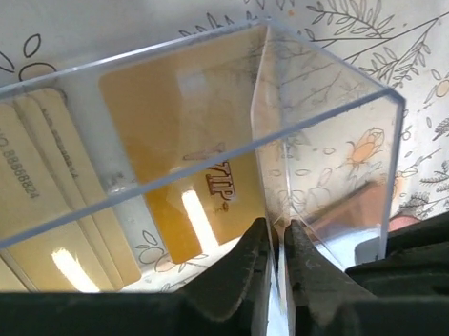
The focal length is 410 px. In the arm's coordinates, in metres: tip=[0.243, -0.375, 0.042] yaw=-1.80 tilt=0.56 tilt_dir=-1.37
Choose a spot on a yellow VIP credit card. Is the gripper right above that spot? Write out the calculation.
Yellow VIP credit card: at (177, 98)
Spot straight below the gripper: (263, 210)
Gap right in the picture ≈ -0.022 m
Gap up in the picture ≈ 0.046 m
Picture right, in the arm's axes = (cos(yaw), sin(yaw)) = (cos(-1.80), sin(-1.80)) = (-0.227, -0.974)
Picture up, in the arm's axes = (-sin(yaw), cos(yaw)) = (0.974, -0.227)
Move = gap right × picture right + gap up × picture up = -0.022 × (-0.227, -0.974) + 0.046 × (0.974, -0.227) = (0.050, 0.011) m
Goal = tip + move = (0.243, -0.375) + (0.050, 0.011) = (0.293, -0.364) m
Length of the move = √(0.050² + 0.011²) = 0.051 m
Lined up (within 0.02 m)? 0.051 ≥ 0.02, so no
